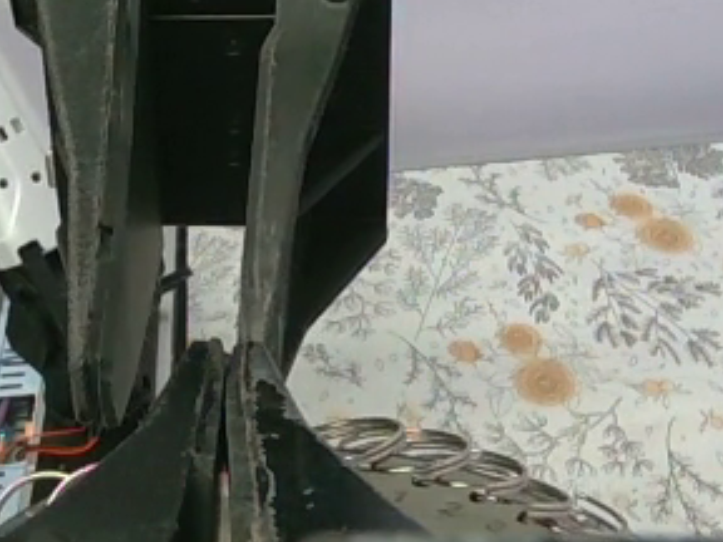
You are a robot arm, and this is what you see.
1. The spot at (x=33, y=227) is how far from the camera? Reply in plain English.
51.6cm or so.
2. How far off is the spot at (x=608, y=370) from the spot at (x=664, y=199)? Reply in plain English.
Best guess: 19.4cm.
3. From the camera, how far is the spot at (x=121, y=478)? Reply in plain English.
That's 9.0cm.
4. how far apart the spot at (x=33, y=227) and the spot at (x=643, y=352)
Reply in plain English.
Around 39.9cm, point to point.
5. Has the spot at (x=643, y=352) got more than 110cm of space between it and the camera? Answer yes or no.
No
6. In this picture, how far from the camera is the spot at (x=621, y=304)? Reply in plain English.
Depth: 70.5cm.
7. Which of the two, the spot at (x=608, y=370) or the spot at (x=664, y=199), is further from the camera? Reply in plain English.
The spot at (x=664, y=199) is farther.
